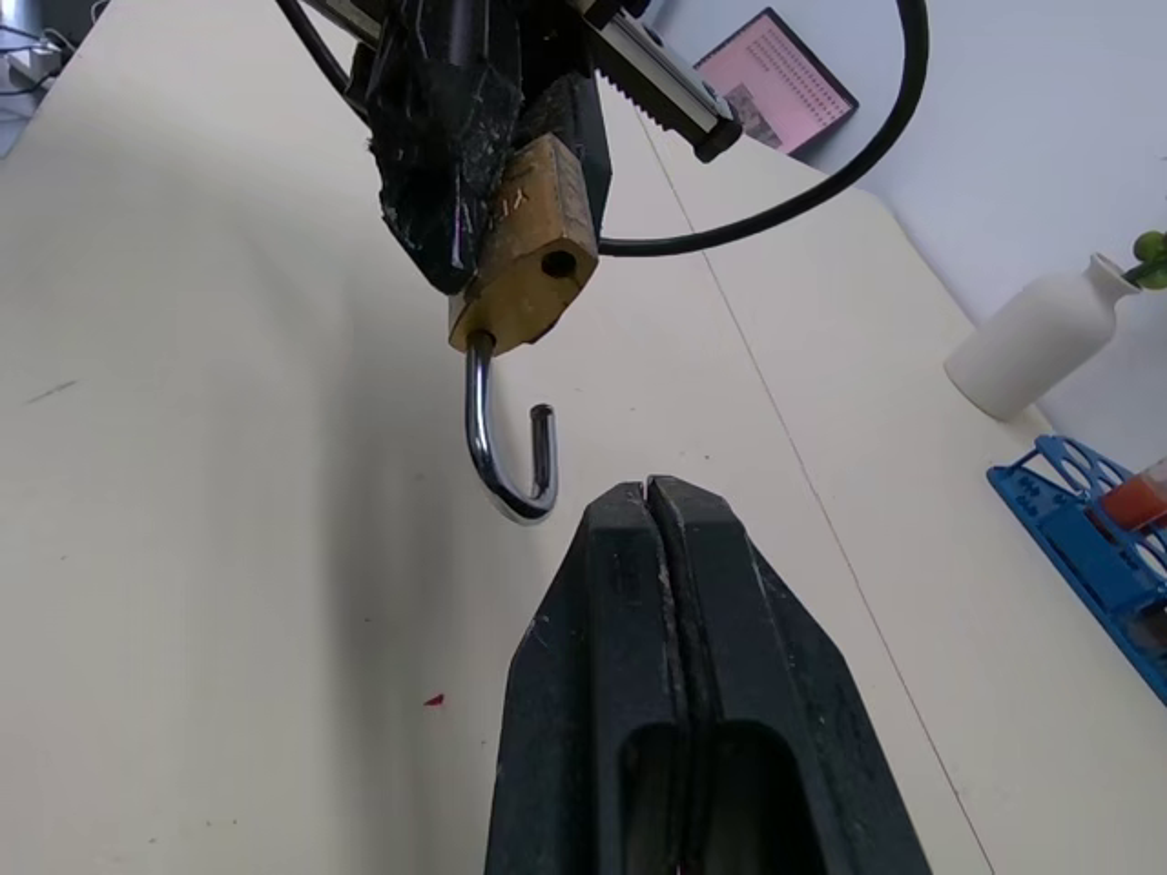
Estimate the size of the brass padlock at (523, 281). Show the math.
Physical size ≈ 3.3 cm
Edges: (494, 351), (575, 160)
Size in the image = sqrt((575 - 494)^2 + (351 - 160)^2) = 207 px
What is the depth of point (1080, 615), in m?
0.485
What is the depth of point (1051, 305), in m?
0.583
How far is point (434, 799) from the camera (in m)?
0.199
